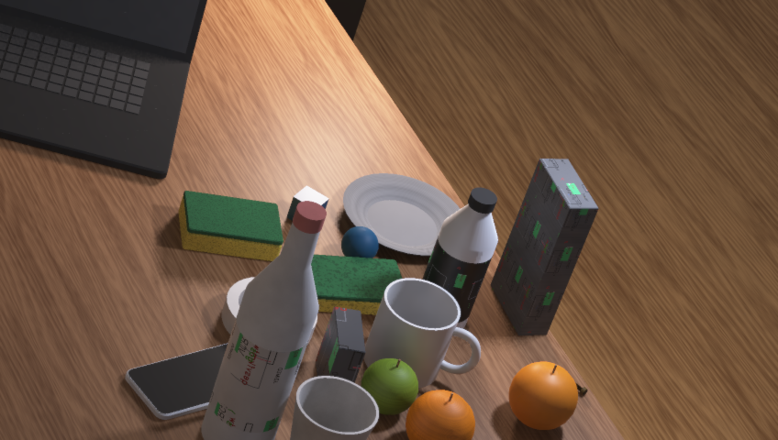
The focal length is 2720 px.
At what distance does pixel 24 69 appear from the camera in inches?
126.01

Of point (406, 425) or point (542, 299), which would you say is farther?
point (542, 299)

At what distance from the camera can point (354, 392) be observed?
2793mm

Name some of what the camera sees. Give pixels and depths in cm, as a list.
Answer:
- box [341, 346]: 285.0 cm
- sponge [230, 225]: 304.1 cm

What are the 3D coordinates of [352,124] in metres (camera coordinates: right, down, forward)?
(-0.044, -0.117, 3.326)

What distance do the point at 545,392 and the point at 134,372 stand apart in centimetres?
44.2

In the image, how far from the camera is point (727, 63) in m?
5.166

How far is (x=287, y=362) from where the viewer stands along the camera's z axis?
2.712 meters

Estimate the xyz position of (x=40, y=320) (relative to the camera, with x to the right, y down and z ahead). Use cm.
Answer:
(-36.8, 10.6, 287.0)

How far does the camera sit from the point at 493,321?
309.0 cm

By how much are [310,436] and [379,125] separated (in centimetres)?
69.3

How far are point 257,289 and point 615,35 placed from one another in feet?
8.353

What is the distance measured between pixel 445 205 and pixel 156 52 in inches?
15.98

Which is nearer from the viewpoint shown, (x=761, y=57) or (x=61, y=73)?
(x=61, y=73)

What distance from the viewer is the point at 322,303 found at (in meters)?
3.005

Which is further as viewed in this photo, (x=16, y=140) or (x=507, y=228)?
(x=507, y=228)

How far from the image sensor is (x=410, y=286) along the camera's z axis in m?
2.970

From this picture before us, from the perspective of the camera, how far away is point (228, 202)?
121.08 inches
